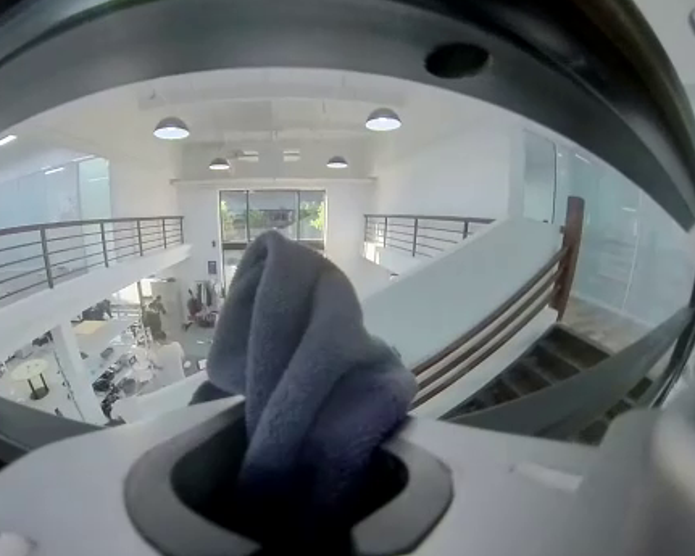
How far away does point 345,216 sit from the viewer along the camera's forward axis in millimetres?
6617

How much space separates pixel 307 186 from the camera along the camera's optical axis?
6.18 m

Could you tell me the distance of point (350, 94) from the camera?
144.48 inches

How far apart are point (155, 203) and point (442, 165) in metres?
5.58

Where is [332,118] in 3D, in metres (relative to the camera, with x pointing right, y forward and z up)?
(-0.172, 4.586, 3.292)

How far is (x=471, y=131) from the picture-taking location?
286.9 cm

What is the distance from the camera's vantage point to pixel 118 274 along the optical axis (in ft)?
8.65

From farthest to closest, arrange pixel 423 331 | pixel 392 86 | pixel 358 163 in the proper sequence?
1. pixel 358 163
2. pixel 392 86
3. pixel 423 331

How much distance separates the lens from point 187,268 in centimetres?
561.1

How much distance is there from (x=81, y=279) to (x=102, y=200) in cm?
172.9

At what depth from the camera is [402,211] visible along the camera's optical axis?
4958mm

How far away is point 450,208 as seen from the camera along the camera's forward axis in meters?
3.53

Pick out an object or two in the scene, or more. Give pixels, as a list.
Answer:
- bunched grey cloth (297, 355)
- handrail (258, 23)

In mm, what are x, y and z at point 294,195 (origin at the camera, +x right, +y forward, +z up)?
(-1355, 6227, 2209)

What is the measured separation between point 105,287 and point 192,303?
11.749 ft

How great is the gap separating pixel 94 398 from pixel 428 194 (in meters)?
5.82

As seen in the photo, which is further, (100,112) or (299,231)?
(299,231)

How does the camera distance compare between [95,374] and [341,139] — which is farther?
[341,139]
